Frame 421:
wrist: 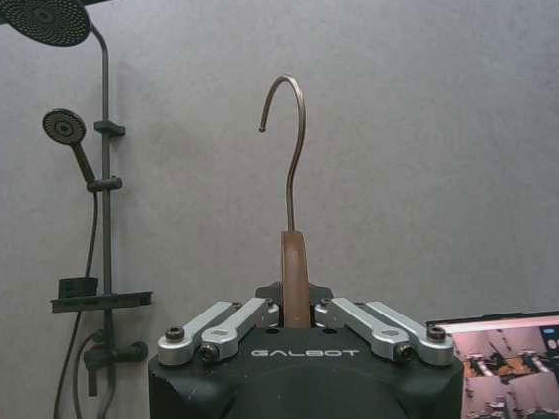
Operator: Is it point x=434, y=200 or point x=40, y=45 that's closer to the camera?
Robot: point x=434, y=200
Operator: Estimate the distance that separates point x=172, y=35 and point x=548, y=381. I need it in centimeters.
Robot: 143.5
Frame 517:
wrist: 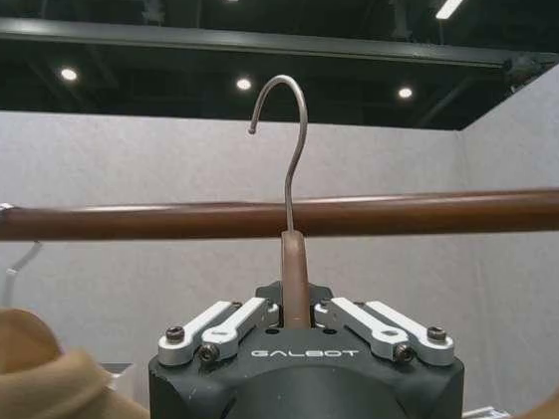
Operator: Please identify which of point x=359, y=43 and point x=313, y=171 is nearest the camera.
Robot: point x=313, y=171
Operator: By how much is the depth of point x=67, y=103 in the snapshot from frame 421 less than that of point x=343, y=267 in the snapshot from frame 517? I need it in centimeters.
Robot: 55.0
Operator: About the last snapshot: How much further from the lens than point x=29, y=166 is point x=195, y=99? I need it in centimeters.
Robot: 182.6
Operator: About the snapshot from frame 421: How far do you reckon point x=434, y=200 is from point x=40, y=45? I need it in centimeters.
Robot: 148.0
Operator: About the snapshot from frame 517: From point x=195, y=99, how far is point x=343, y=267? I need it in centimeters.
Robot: 252.1
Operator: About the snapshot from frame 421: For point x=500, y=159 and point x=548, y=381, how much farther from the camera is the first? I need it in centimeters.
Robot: 26.1
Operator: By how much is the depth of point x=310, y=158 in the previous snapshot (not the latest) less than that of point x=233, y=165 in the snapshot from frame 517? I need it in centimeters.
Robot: 79.4
